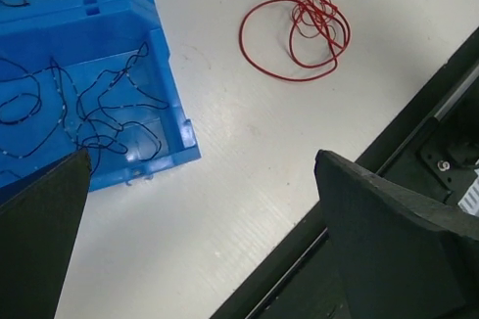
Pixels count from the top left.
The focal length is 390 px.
Question: How far is the blue bin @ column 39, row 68 beyond where the jaws currently end, along the gripper axis? Answer in cm. Roughly is fine.
Answer: In the gripper's forward direction, the gap from the tips to the blue bin measures 21 cm.

Question: Is the tool tip left of the blue bin? Yes or no?
Answer: no

